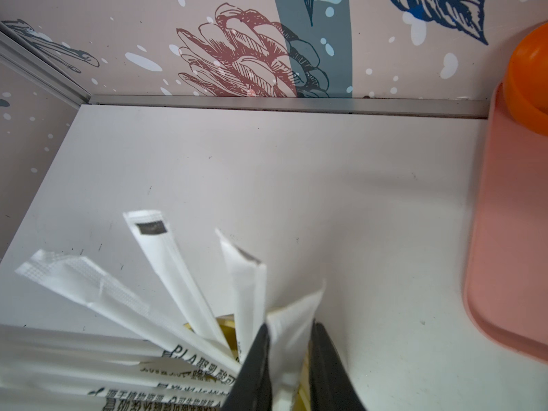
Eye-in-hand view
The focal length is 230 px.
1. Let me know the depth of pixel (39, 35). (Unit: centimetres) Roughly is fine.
45 cm
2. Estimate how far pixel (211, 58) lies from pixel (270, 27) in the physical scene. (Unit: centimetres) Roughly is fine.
12 cm
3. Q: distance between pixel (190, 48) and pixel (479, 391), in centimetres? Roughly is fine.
52 cm
